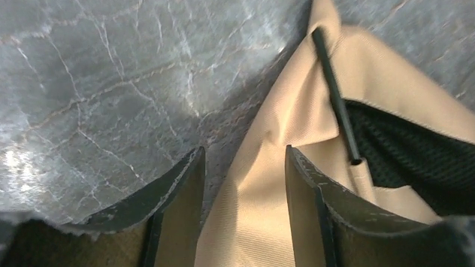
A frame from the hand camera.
> How far must the fingertips go to be at the tan fabric located at (244, 262)? Measure in millimeters. Use a full sentence.
The tan fabric located at (244, 262) sits 73 mm from the gripper's fingertips.
